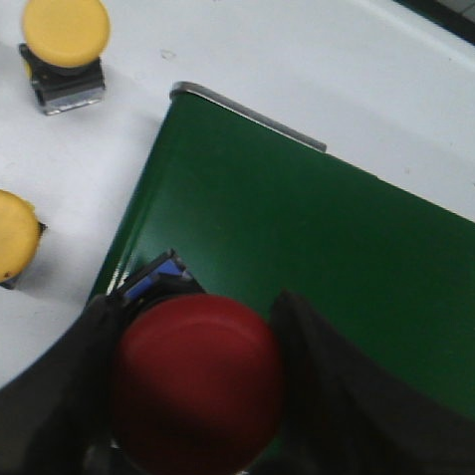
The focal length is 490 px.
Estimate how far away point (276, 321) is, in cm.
12.2
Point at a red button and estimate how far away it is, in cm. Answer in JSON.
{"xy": [199, 382], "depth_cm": 9.8}
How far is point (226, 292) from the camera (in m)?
0.221
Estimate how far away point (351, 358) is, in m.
0.089
